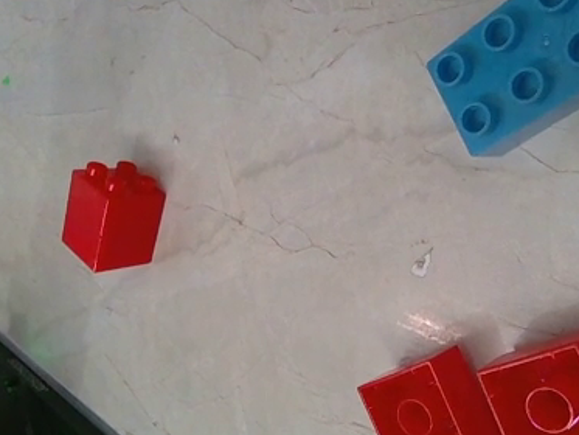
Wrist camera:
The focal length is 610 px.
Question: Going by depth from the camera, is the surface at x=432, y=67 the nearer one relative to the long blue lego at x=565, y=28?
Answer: No

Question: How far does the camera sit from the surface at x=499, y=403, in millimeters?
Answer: Approximately 168 mm.

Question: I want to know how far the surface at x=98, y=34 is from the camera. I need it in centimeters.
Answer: Estimated at 32 cm.

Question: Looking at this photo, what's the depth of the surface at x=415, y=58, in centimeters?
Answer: That's 20 cm.

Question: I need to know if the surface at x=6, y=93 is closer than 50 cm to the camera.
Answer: Yes

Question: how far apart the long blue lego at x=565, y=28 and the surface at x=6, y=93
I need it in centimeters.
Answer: ~34 cm

